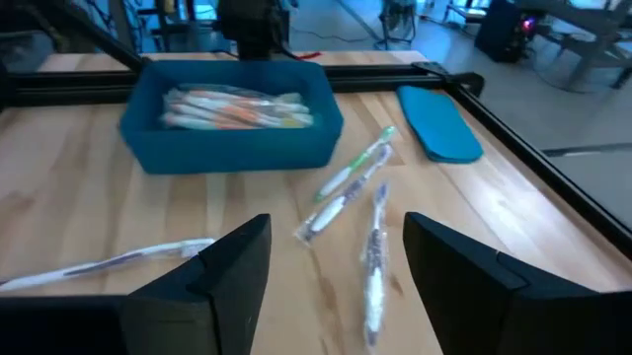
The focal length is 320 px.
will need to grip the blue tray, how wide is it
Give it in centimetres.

24.6

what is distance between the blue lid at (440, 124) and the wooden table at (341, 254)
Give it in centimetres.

30.3

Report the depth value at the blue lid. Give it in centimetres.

51.4

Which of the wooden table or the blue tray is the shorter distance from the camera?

wooden table

